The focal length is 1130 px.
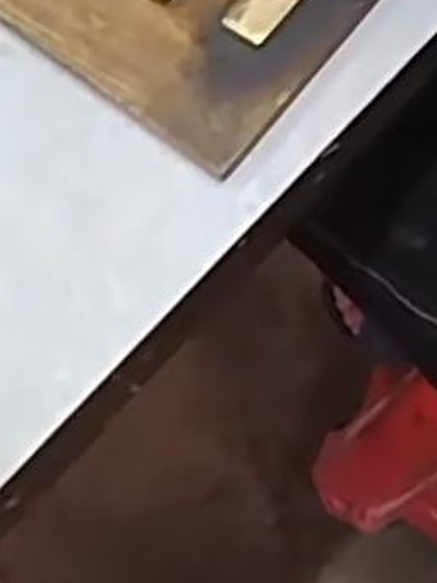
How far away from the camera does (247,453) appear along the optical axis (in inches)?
41.52

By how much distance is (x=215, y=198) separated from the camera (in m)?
0.393

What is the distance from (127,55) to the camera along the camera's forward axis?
407 millimetres

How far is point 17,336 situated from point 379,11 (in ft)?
0.575

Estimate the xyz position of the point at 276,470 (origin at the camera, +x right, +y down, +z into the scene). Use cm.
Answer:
(5.4, 16.1, 105.2)

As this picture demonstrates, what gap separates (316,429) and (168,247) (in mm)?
707

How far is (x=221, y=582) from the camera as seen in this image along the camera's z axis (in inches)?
40.35

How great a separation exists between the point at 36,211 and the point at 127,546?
0.683 m

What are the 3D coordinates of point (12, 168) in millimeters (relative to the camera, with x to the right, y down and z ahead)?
(-73, -43, 401)

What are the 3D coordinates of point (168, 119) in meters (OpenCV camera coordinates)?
(-0.018, -0.061, 0.398)

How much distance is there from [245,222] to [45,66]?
0.095 metres

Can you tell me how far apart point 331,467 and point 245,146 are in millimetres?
680

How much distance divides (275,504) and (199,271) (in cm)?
68.6

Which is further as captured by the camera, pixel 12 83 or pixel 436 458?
pixel 436 458

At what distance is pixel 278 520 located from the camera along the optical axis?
1.037 metres

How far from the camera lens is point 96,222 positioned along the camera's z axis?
39.4 cm

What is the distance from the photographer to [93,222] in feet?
1.292

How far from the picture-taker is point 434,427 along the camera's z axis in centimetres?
74.6

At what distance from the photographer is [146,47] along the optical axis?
1.337 ft
